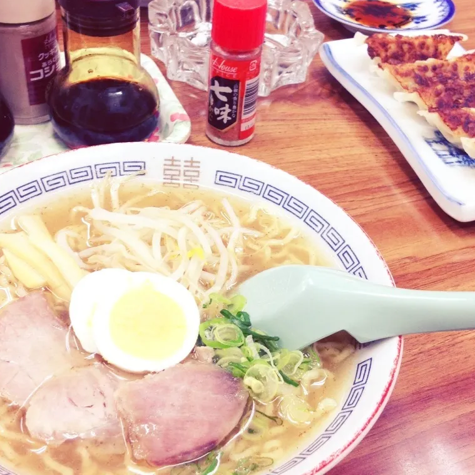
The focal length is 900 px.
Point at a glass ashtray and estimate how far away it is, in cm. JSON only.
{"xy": [194, 36], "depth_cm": 57.8}
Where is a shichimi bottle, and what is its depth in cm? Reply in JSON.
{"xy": [235, 64], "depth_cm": 46.4}
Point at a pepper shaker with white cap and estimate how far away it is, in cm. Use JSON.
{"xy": [15, 15], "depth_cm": 45.0}
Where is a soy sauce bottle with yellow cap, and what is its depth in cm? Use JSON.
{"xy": [101, 61], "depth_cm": 46.8}
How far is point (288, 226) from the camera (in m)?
0.431
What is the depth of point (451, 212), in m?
0.457
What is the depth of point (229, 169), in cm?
44.2
